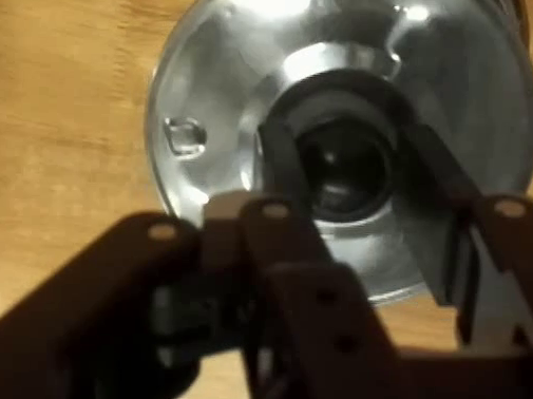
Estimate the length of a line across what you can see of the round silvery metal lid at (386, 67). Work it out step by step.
Physical size ≈ 9.2 cm
Edge pixels: (150, 91), (527, 54)
Size in the image = √((527 − 150)² + (91 − 54)²) = 379 px
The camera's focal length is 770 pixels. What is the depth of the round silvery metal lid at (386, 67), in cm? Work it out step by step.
Distance = focal length × physical size ÷ size in the image = 770 × 9.2 ÷ 379 = 18.7 cm
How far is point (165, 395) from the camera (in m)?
0.118
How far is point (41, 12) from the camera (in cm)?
32.8
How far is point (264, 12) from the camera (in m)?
0.185
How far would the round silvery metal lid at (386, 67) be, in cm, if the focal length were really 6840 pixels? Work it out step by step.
Distance = focal length × physical size ÷ size in the image = 6840 × 9.2 ÷ 379 = 166.0 cm
